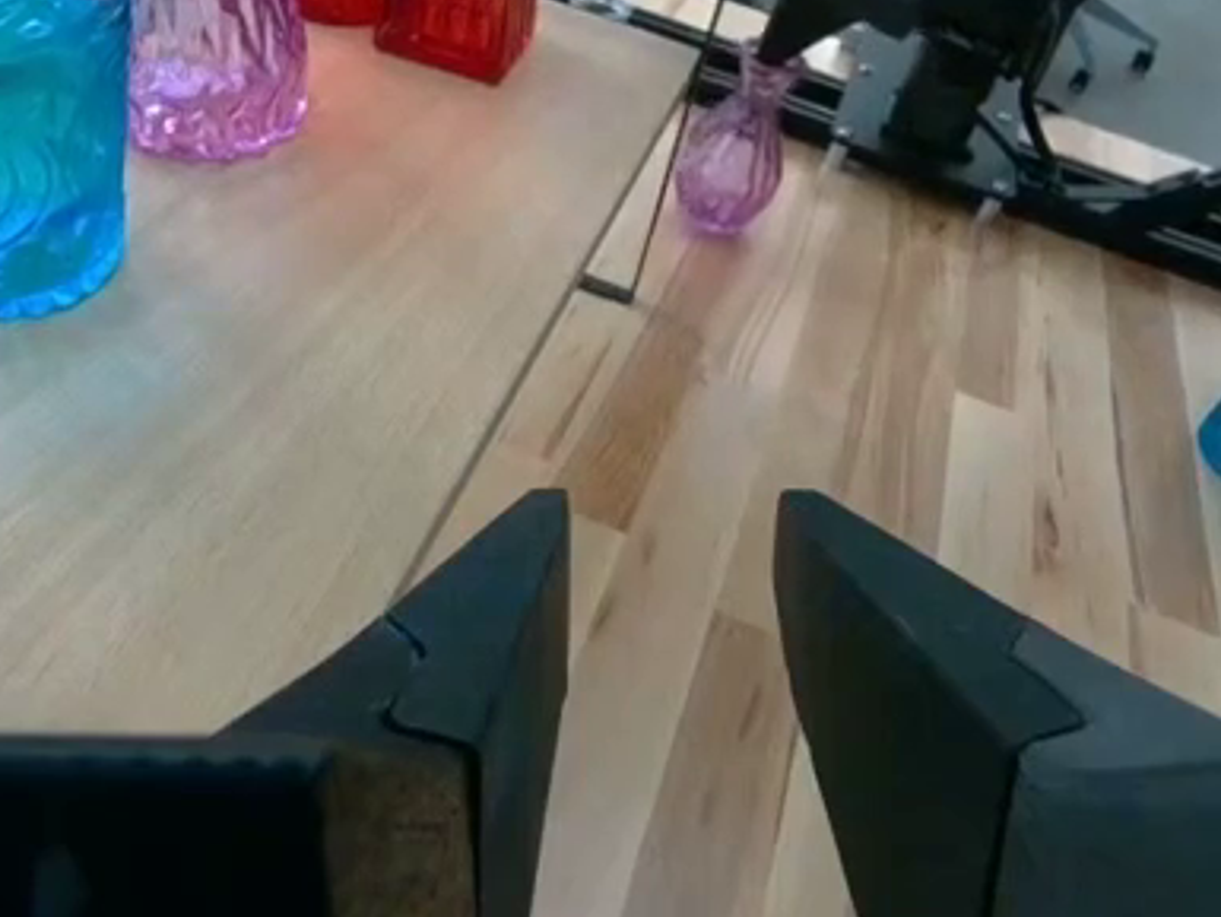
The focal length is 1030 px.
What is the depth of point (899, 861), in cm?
7.6
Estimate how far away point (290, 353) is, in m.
0.273
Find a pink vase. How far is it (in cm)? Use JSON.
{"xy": [731, 153], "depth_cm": 57.7}
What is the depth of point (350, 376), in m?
0.272
